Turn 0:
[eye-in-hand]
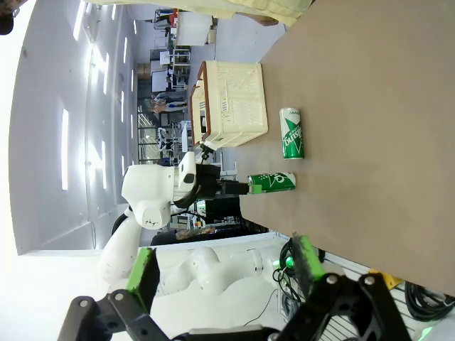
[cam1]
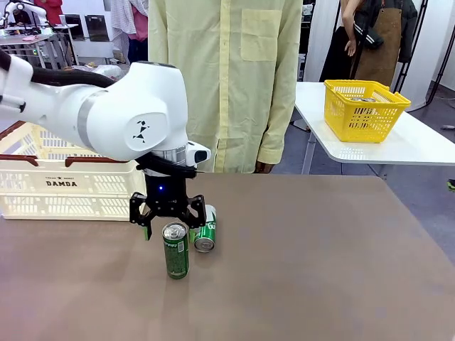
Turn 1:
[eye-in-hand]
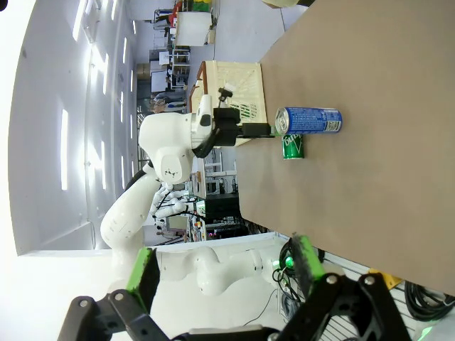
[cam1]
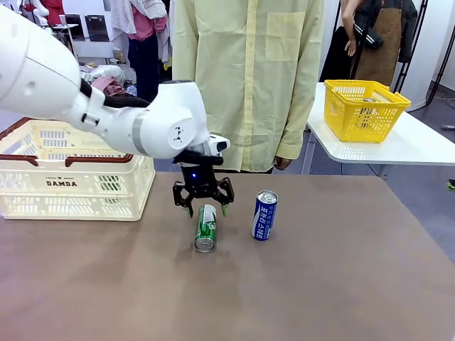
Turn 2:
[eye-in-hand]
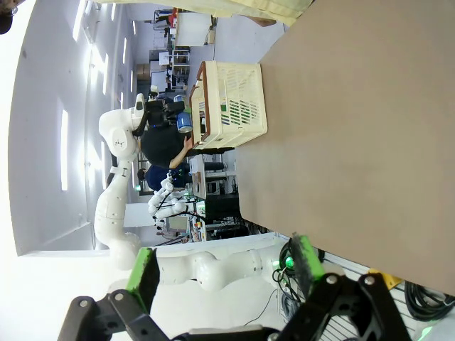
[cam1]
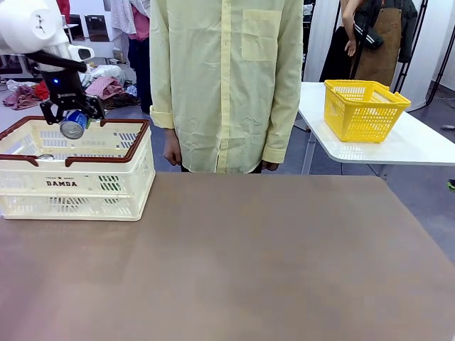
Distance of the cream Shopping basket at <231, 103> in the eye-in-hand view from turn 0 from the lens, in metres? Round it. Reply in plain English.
Roughly 0.8 m.
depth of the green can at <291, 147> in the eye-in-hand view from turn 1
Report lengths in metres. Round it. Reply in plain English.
Roughly 0.6 m from the viewpoint.
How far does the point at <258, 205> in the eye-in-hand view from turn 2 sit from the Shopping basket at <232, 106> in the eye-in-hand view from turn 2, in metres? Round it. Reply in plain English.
Approximately 0.4 m.
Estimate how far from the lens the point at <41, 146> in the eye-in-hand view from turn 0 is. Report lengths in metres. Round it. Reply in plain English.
Roughly 2.3 m.
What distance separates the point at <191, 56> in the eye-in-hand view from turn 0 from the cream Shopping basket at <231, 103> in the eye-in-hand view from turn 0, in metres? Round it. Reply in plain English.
They're about 5.4 m apart.
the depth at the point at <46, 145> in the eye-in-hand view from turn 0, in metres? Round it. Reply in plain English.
It's about 2.5 m away.
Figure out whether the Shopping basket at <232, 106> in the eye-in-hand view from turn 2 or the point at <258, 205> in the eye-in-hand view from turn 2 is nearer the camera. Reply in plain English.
That's the Shopping basket at <232, 106> in the eye-in-hand view from turn 2.
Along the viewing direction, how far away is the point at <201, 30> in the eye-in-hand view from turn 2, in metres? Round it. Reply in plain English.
Its depth is about 4.4 m.
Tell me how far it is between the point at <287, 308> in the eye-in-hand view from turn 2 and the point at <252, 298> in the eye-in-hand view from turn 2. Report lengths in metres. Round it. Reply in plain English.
0.3 m or so.
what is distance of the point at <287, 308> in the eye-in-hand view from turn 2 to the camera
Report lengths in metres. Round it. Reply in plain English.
Estimated at 1.0 m.
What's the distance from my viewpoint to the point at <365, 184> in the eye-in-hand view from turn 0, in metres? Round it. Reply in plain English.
I'd estimate 0.4 m.
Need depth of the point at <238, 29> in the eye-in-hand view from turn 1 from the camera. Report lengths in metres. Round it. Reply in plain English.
3.3 m or so.
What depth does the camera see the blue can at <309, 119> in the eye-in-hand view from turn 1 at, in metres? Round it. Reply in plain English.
It's roughly 0.5 m from the lens.
